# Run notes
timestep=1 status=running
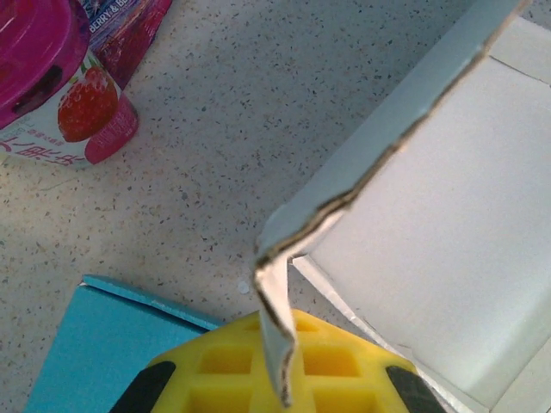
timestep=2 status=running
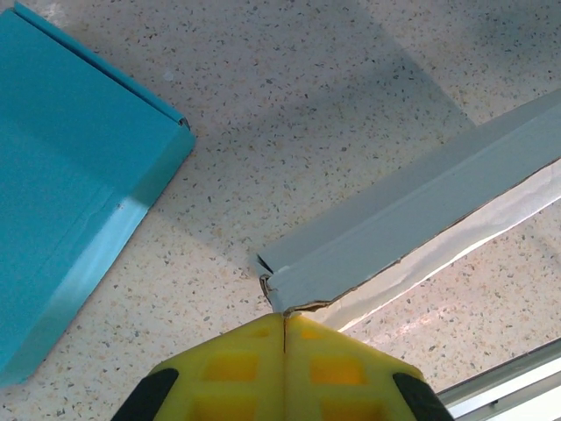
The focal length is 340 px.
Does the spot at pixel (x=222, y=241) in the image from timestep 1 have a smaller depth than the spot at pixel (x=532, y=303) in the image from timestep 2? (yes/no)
yes

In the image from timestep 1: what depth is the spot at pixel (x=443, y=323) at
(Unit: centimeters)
19.8 cm

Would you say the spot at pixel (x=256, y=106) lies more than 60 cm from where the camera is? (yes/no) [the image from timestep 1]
no

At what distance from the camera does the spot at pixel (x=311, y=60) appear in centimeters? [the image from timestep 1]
23.4 cm

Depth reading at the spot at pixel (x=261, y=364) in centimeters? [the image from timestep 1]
6.4 cm

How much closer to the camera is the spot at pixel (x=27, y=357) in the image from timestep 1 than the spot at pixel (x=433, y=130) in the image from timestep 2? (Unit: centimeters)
4.7 cm

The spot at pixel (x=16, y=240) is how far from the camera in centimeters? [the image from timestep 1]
22.6 cm

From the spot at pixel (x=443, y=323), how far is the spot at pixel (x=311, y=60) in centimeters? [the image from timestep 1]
19.1 cm

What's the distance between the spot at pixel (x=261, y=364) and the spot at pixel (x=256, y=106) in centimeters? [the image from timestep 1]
19.4 cm

